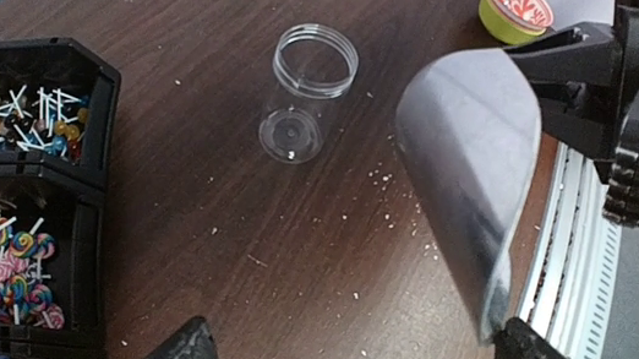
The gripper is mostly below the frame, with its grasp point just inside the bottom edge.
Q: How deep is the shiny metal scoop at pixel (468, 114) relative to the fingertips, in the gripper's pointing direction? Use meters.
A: 0.035 meters
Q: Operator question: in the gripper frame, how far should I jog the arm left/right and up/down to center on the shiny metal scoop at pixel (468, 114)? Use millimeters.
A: right: 29 millimeters, then up: 47 millimeters
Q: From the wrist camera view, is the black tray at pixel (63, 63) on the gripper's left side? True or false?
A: true
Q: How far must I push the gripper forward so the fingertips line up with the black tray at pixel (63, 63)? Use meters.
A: 0.232 meters
